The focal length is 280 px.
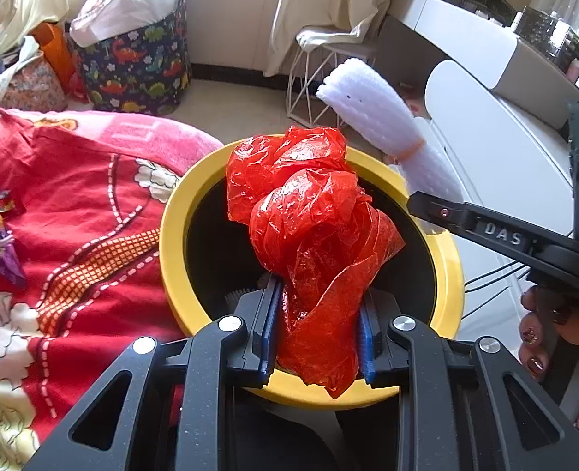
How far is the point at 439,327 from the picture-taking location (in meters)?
0.204

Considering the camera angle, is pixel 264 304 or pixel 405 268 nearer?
pixel 264 304

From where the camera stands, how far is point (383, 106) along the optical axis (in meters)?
0.169

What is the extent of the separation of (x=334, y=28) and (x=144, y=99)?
0.871m

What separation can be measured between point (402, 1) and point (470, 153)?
795 millimetres

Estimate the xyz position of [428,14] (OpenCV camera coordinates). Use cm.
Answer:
(42.9, -68.9, 61.1)

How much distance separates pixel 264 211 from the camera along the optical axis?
0.103 meters

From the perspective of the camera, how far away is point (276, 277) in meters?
0.109

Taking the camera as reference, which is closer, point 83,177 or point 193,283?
point 193,283

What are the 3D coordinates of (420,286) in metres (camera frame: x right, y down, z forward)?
(0.135, 0.056, 0.271)

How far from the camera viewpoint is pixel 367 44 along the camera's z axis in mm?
939

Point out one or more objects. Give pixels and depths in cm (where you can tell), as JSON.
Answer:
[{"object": "crumpled red plastic bag", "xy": [309, 204], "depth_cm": 9.7}, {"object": "dinosaur-print basket", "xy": [139, 66], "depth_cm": 84.6}, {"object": "red floral blanket", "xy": [60, 279]}]

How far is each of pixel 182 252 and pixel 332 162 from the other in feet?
0.438

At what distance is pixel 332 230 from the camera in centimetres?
9.7

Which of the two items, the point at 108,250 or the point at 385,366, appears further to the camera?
the point at 108,250

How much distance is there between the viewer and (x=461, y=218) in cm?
13.6

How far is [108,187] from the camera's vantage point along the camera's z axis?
0.784 ft

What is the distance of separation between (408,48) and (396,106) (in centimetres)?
131.1
